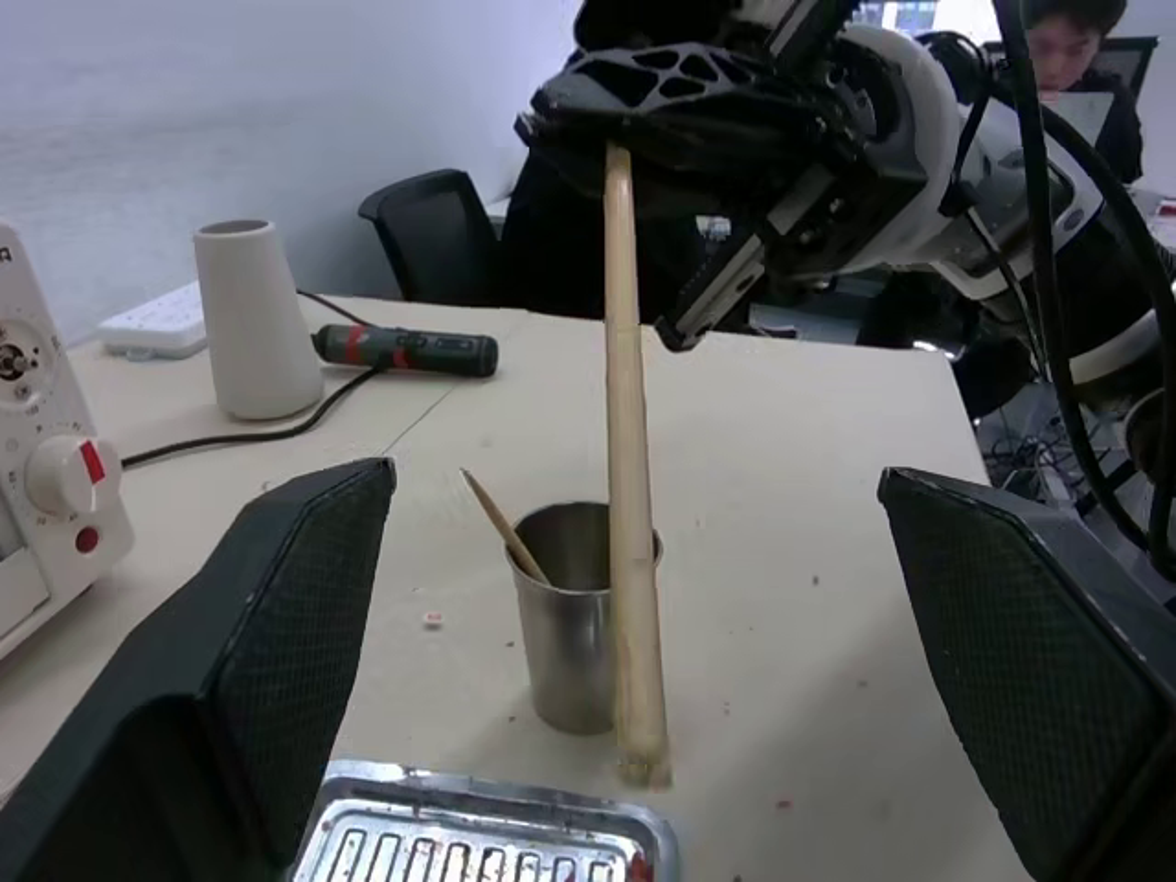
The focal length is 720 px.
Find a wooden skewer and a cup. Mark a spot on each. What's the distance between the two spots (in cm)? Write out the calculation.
Wooden skewer: pixel (644, 734), depth ≈ 7.6 cm
Cup: pixel (565, 614), depth ≈ 26.9 cm
Difference across the image ≈ 3.5 cm
Depth difference = 26.9 - 7.6 = 19.3 cm
Total distance = √(difference across the image² + depth difference²) = √(3.5² + 19.3²) = 19.6 cm
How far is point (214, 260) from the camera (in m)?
0.512
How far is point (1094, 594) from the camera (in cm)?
6.5
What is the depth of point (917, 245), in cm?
22.2
